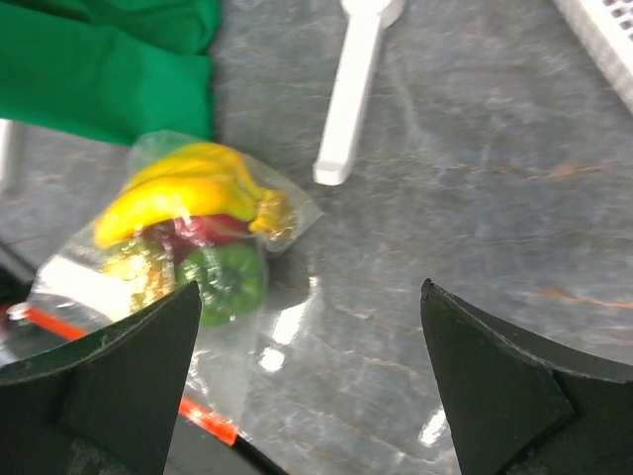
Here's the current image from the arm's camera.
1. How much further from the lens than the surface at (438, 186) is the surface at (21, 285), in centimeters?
~21.2 cm
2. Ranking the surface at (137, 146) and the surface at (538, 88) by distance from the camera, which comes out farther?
the surface at (137, 146)
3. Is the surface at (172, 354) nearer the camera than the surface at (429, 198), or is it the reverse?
the surface at (172, 354)
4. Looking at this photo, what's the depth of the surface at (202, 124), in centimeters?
~42.2 cm
